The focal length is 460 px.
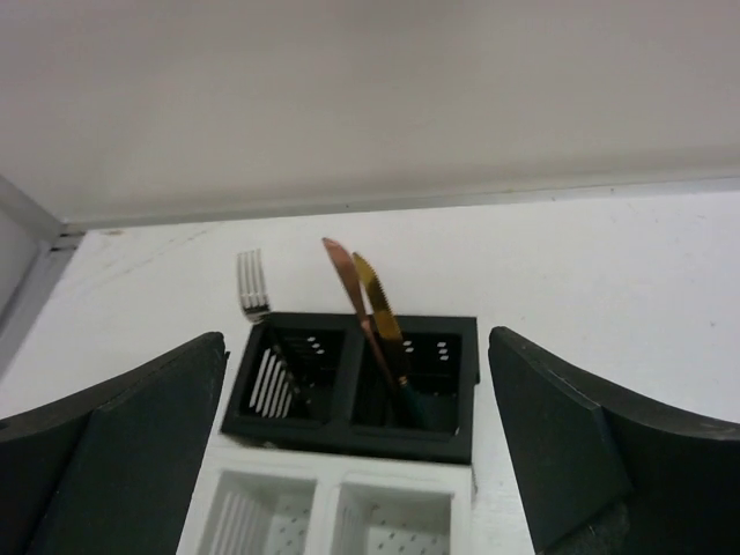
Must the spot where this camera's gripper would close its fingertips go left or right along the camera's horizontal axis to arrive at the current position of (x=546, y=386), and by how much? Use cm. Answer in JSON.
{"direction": "right", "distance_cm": 4.3}

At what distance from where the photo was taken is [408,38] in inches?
17.26

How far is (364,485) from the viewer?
297 mm

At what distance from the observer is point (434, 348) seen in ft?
1.180

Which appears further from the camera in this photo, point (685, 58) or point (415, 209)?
point (415, 209)

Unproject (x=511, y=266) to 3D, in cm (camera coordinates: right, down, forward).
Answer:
(15.7, -1.6, 51.4)

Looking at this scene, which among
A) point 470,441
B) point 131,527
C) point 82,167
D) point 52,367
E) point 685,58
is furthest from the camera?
point 82,167

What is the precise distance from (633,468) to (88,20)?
58.2 centimetres

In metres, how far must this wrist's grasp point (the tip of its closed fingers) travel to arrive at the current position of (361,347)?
0.204

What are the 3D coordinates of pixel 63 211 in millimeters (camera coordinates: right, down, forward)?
(-511, -116, 747)

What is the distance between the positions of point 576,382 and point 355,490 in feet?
0.827

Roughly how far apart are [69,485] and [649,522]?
0.089m

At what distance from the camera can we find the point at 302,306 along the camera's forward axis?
0.547 metres

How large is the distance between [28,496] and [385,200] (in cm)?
58.1

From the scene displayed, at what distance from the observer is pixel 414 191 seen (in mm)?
622

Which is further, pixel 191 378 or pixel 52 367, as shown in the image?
pixel 52 367

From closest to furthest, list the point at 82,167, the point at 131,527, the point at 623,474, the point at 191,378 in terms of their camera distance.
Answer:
the point at 623,474 < the point at 131,527 < the point at 191,378 < the point at 82,167

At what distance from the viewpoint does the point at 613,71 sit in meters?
0.445

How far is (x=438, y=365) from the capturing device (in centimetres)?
37.8

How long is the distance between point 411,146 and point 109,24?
0.342 metres

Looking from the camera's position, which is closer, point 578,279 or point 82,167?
point 578,279

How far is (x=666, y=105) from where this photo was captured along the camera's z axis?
471 millimetres

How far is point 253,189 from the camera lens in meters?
0.653

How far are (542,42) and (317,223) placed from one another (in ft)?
1.104

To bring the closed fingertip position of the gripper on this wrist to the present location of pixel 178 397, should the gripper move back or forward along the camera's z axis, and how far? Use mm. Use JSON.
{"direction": "back", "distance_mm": 36}

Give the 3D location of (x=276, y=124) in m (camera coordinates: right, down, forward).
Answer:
(-0.114, -0.188, 0.547)

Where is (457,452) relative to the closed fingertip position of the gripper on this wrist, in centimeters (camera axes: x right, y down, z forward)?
(6.0, 9.2, 14.6)
